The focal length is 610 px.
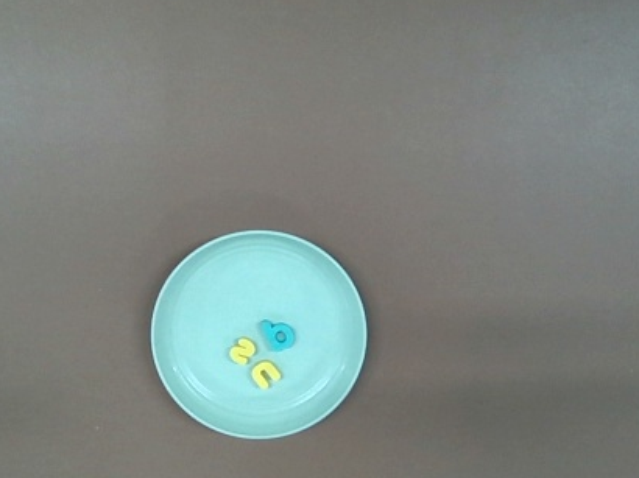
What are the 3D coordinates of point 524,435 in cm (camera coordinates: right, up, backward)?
(20.3, -19.6, -60.8)

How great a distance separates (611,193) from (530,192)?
0.077 m

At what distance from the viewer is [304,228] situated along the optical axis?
567 mm

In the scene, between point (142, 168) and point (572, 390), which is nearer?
point (142, 168)

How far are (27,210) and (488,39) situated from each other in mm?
449

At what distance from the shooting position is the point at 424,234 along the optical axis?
0.579 meters

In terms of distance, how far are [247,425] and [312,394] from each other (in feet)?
0.228

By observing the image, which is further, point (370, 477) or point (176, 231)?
point (370, 477)

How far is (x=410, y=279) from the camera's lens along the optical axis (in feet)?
1.908

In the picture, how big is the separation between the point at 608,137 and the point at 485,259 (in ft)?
0.512

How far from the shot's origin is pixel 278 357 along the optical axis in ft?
1.875

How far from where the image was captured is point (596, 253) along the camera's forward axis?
596 millimetres

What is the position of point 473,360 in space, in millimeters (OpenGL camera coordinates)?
(148, -119, -595)

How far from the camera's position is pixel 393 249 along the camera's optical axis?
0.577m

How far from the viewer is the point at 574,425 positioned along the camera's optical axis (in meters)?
0.612

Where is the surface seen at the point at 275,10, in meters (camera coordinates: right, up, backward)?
(-0.041, 0.202, -0.546)

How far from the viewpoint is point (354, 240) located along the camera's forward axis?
573 mm

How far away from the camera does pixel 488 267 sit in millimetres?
588

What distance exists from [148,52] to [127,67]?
0.95 inches

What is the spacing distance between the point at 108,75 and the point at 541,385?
50.5cm
